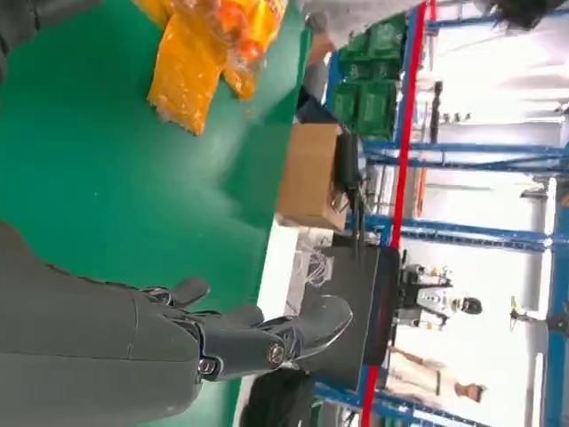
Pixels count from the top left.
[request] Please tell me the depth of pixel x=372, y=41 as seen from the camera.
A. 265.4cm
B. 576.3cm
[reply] A.
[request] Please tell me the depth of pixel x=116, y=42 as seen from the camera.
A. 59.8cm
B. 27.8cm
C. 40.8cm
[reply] C.
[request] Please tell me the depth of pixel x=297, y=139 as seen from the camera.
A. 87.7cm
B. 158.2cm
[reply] A.
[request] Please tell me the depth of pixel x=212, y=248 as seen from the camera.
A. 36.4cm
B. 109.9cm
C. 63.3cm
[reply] C.
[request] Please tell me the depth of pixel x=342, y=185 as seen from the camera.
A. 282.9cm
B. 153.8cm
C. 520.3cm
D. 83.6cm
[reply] D.
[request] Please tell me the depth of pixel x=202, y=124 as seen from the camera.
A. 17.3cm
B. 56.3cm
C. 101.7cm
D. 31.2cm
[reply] B.
